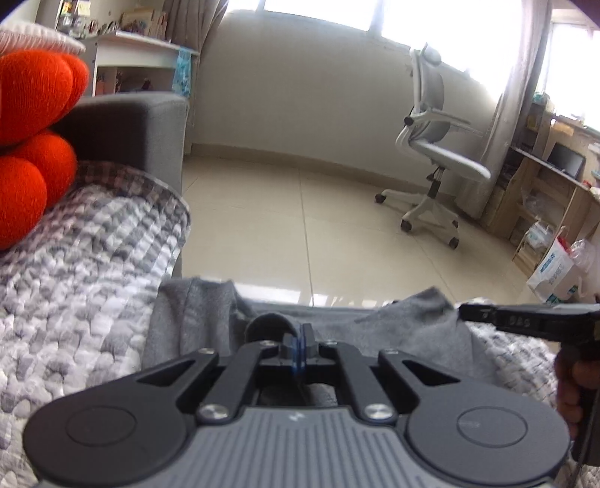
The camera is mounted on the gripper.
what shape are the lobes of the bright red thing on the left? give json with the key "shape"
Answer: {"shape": "round"}
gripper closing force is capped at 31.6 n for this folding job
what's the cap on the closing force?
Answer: the closing force is capped at 31.6 n.
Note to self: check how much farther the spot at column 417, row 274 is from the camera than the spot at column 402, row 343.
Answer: Approx. 35.6 inches.
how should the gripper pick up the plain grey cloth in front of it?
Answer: pinch a fold, lift gently
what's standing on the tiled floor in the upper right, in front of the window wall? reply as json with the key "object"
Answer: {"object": "office chair"}
